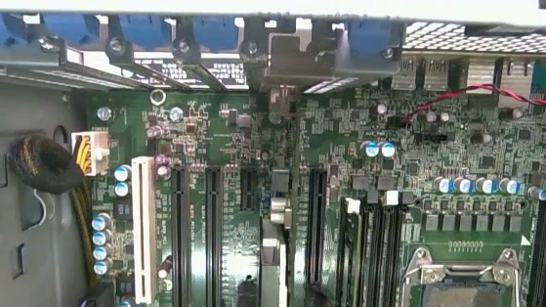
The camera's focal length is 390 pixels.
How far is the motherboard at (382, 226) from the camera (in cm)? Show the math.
True span ≈ 27.4 cm
Edge pixels: (95, 257), (538, 210)
Span in pixels = sqrt((538 - 95)^2 + (257 - 210)^2) = 445 px
Distance from the camera = focal length * true span / span in pixels = 390 * 27.4 / 445 = 24.0 cm
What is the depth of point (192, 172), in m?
0.231
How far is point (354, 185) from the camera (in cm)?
23.0
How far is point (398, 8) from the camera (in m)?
0.075
